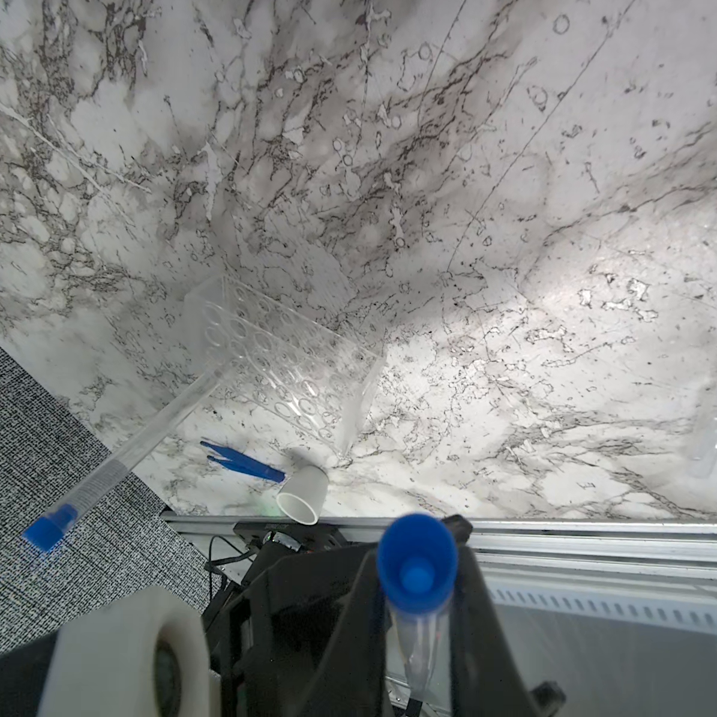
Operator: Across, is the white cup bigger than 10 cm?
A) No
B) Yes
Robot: A
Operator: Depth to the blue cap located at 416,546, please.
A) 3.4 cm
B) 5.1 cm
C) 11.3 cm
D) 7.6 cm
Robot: D
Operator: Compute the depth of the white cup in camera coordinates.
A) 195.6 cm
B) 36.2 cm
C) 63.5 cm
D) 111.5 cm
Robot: B
